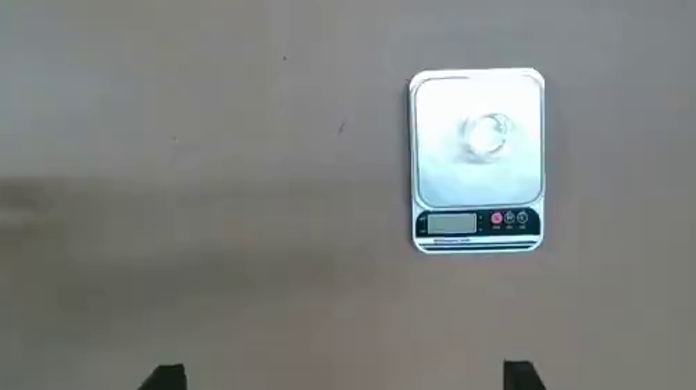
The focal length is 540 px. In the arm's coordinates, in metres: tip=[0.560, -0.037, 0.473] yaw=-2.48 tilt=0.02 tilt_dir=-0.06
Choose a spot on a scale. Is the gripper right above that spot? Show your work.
Scale: pixel (478, 167)
Spot straight below the gripper: (379, 183)
Gap right in the picture ≈ 0.108 m
Gap up in the picture ≈ 0.021 m
Picture right, in the arm's axes = (cos(yaw), sin(yaw)) = (cos(-2.48), sin(-2.48)) = (-0.789, -0.614)
Picture up, in the arm's axes = (-sin(yaw), cos(yaw)) = (0.614, -0.789)
Move = gap right · picture right + gap up · picture up = 0.108 · (-0.789, -0.614) + 0.021 · (0.614, -0.789) = (-0.072, -0.083) m
Target = tip + move = (0.560, -0.037) + (-0.072, -0.083) = (0.488, -0.120) m
Length of the move = √((-0.072)² + (-0.083)²) = 0.110 m
Lined up (within 0.02 m)? 0.110 ≥ 0.02, so no
